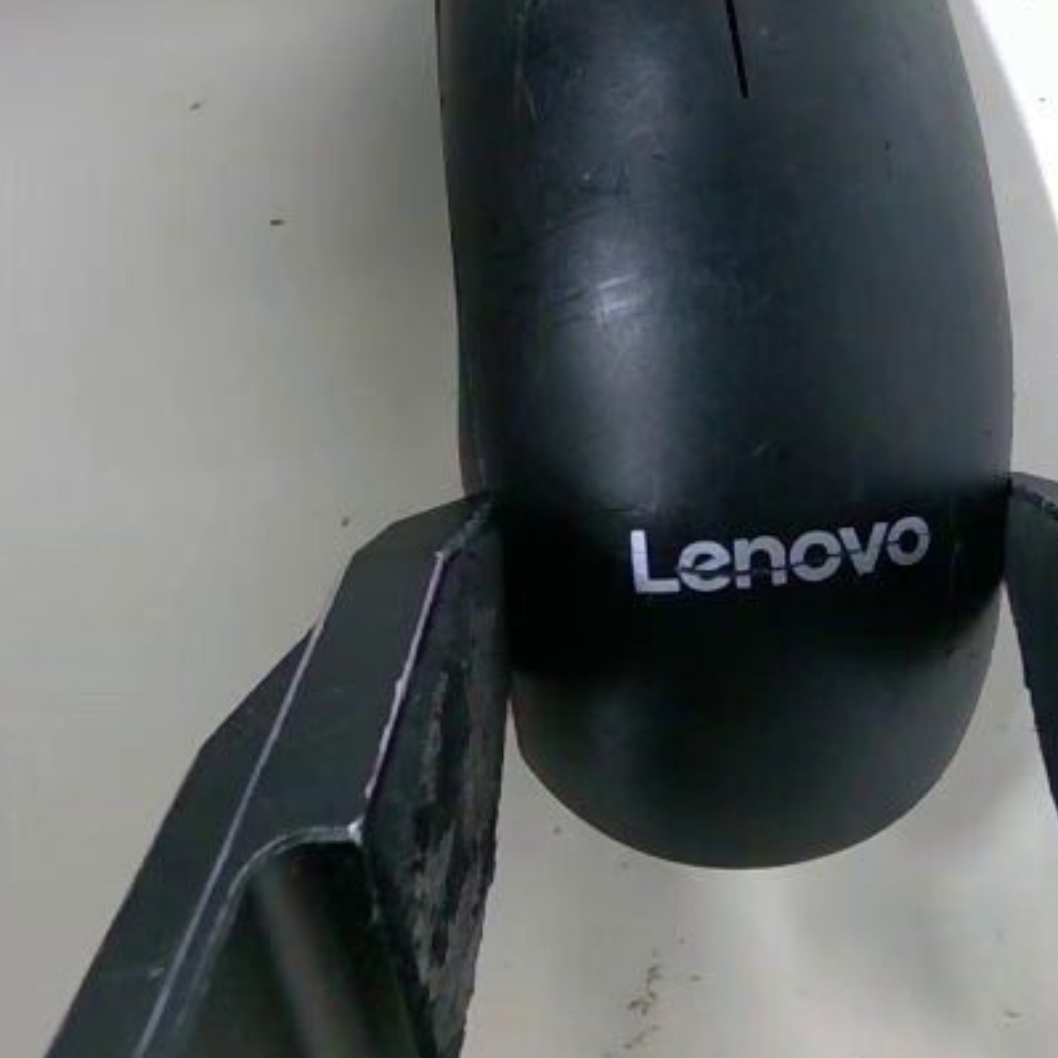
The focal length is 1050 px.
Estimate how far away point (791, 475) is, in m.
0.086
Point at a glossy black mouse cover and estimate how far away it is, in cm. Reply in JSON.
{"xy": [738, 340], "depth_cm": 8.8}
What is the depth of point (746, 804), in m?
0.089
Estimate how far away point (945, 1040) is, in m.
0.113
